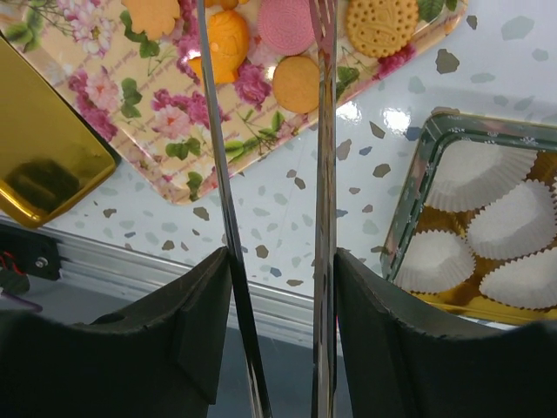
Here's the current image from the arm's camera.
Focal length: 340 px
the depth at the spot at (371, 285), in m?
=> Approximately 0.099 m.
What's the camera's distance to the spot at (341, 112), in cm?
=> 28.2 cm from the camera.
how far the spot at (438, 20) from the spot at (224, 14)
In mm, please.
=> My estimate is 147 mm.
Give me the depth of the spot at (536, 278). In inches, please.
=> The camera is 13.1 in from the spot at (536, 278).
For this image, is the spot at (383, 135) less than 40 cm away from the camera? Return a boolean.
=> True
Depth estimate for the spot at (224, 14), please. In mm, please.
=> I'd estimate 235 mm.
